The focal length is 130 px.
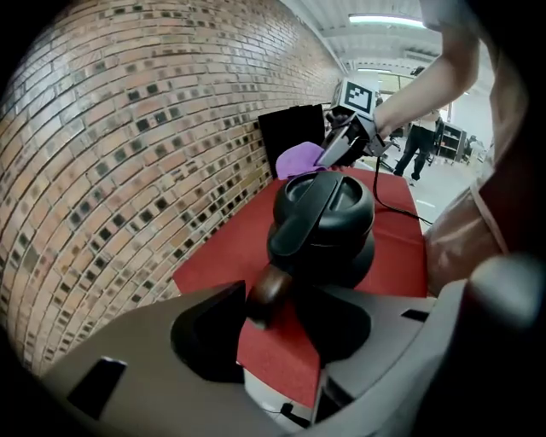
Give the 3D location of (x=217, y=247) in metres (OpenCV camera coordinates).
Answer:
(-0.159, 0.106, 0.376)

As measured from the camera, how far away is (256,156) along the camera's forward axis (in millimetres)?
822

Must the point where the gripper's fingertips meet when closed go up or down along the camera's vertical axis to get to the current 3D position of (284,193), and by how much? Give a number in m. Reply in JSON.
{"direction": "up", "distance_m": 0.071}

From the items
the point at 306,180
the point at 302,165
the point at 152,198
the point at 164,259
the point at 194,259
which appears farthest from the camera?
the point at 164,259

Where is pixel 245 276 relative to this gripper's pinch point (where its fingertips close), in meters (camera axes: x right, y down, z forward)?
(-0.064, 0.098, 0.182)

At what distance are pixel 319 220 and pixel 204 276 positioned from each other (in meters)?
0.353

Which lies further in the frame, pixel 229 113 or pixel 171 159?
pixel 229 113

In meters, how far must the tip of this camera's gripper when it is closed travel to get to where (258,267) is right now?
0.211

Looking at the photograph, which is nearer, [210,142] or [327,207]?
[327,207]

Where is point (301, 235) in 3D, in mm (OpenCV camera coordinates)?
(18, 12, 67)

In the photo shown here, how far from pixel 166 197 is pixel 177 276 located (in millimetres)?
332

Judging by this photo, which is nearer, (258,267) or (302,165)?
(302,165)

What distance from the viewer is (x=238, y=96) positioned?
570 mm

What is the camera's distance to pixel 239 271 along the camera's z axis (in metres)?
0.303

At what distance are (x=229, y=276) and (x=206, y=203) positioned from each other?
0.448 metres

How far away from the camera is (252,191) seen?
880mm

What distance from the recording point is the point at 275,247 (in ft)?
0.213

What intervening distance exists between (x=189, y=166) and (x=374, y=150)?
2.123 feet

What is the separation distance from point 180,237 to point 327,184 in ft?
2.176

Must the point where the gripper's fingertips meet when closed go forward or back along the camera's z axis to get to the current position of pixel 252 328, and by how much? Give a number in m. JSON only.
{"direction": "forward", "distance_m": 0.092}

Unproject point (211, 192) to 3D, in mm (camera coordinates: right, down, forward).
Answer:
(-296, -111, 629)

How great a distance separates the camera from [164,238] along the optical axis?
1.574ft

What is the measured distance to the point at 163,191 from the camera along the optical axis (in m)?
0.440

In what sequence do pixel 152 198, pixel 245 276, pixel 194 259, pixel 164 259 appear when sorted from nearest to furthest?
pixel 245 276
pixel 194 259
pixel 152 198
pixel 164 259

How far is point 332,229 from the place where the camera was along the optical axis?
7.4 cm

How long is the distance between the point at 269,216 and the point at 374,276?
342mm

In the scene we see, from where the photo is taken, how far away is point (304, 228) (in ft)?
0.229
